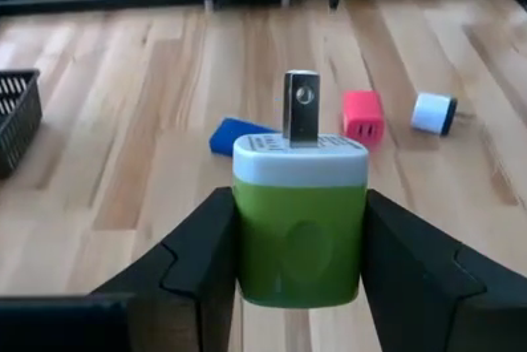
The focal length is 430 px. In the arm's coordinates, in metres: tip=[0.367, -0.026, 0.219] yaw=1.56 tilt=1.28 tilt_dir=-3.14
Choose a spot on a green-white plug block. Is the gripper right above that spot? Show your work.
Green-white plug block: pixel (300, 225)
Spot straight below the gripper: (295, 216)
Error right in the image ~ 0.000 m
Error up in the image ~ -0.017 m
Image right, in the arm's axes = (cos(yaw), sin(yaw)) = (cos(1.56), sin(1.56)) = (0.011, 1.000)
Image up, in the arm's axes = (-sin(yaw), cos(yaw)) = (-1.000, 0.011)
Move = error right * image right + error up * image up = 0.000 * (0.011, 1.000) + (-0.017) * (-1.000, 0.011) = (0.017, 0.000) m
Target = tip + move = (0.367, -0.026) + (0.017, 0.000) = (0.384, -0.026) m
Distance to move = sqrt(0.017**2 + 0.000**2) = 0.017 m
Lined up (within 0.02 m)? 0.017 < 0.02, so yes
